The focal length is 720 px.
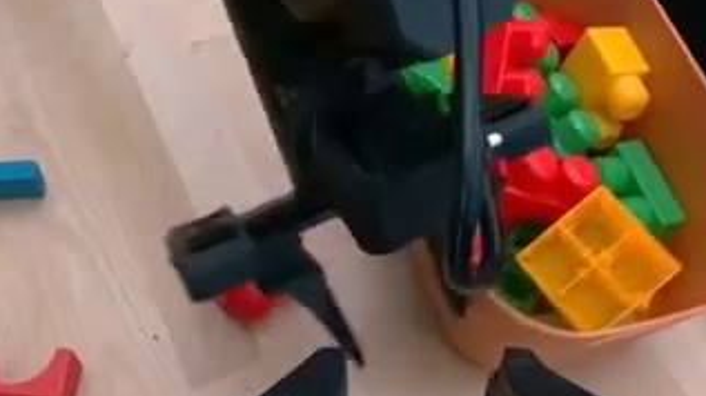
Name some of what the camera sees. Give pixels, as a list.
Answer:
- red block [246,303]

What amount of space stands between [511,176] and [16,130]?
0.332 metres

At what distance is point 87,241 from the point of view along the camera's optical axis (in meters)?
0.460

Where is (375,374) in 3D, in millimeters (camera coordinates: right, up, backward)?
(14, -110, -439)

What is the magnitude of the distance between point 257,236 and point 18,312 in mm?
211

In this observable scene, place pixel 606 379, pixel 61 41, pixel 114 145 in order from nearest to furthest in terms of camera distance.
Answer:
pixel 606 379, pixel 114 145, pixel 61 41

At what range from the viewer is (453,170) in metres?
0.271

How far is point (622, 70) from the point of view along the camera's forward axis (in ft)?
1.556

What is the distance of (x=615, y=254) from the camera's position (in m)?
0.410

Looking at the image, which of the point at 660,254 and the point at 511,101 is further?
the point at 660,254

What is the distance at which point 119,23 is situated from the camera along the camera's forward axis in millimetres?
555

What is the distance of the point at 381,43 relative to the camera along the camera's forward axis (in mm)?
237

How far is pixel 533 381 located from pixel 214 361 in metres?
0.365

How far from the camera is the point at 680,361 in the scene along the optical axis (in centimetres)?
46.6

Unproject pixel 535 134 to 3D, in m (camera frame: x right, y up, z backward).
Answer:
(0.085, 0.029, -0.336)

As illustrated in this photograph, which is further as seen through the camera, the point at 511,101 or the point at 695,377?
the point at 695,377

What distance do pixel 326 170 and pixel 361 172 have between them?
0.071 feet

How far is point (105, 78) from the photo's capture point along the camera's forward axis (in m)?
0.527
